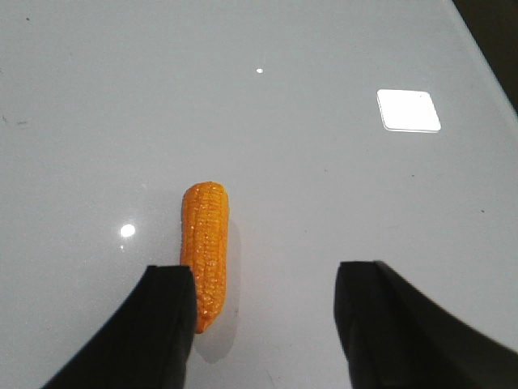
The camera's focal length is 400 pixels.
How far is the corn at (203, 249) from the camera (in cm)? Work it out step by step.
Actual span ~ 13.0 cm
Opposite edges: (201, 332), (206, 182)
Span in pixels = sqrt((206 - 201)**2 + (332 - 182)**2) = 150 px
Depth = focal length * actual span / span in pixels = 400 * 13.0 / 150 = 34.7 cm
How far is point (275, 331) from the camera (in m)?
0.334
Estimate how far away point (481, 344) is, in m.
0.076
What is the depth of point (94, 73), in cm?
51.9
